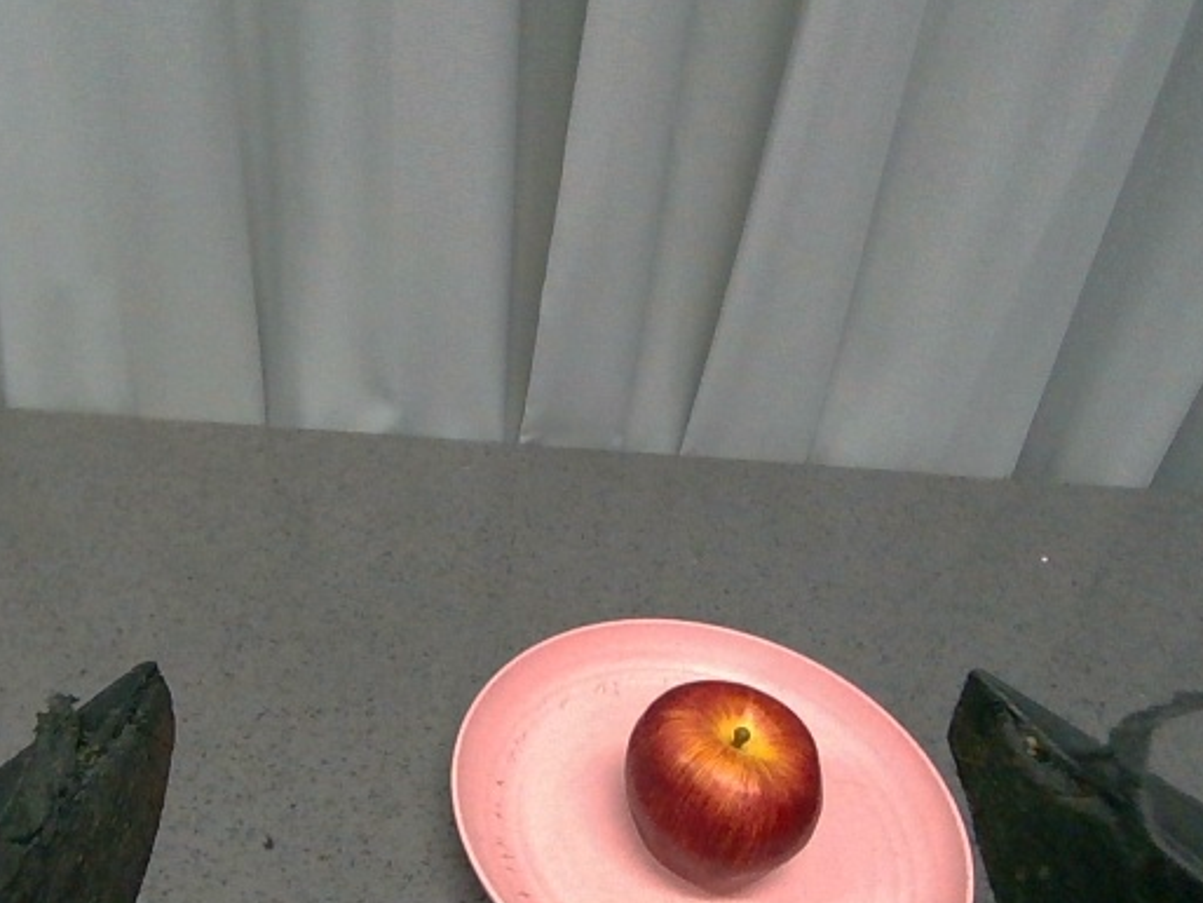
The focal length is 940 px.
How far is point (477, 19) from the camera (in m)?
0.571
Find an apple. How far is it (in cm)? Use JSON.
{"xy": [728, 782], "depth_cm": 36.4}
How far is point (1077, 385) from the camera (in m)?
0.713
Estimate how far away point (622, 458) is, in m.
0.723
